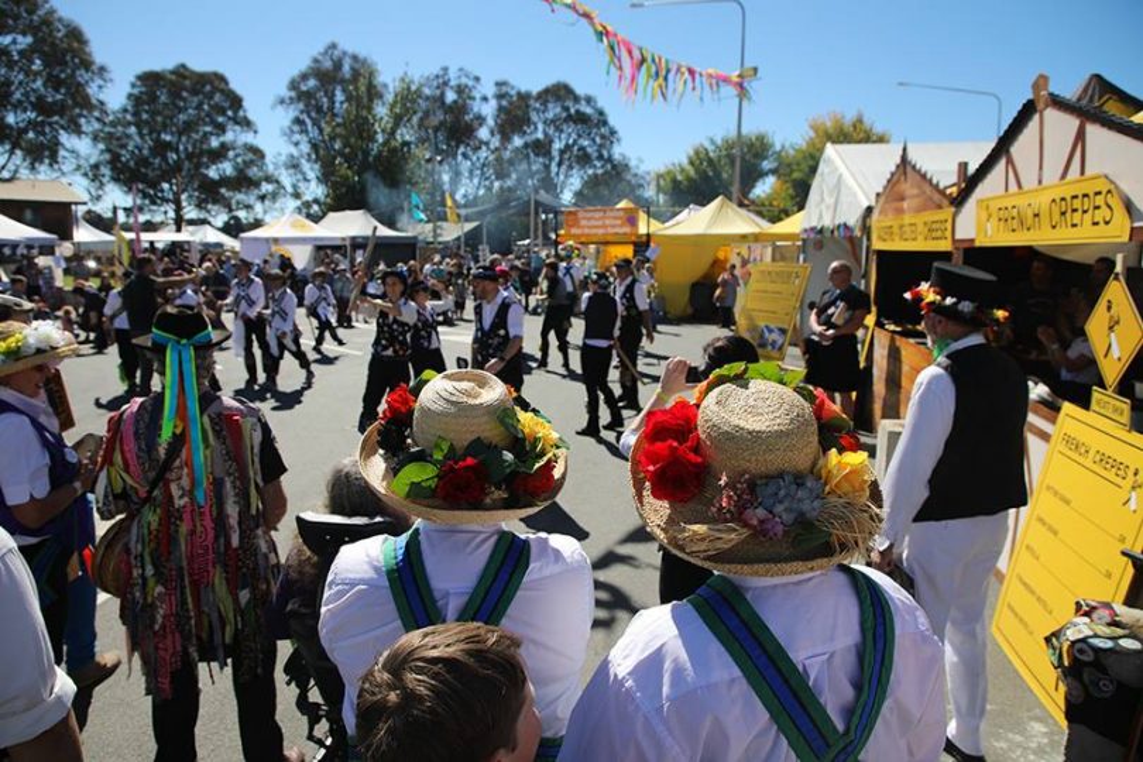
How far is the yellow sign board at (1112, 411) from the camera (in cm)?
333.4
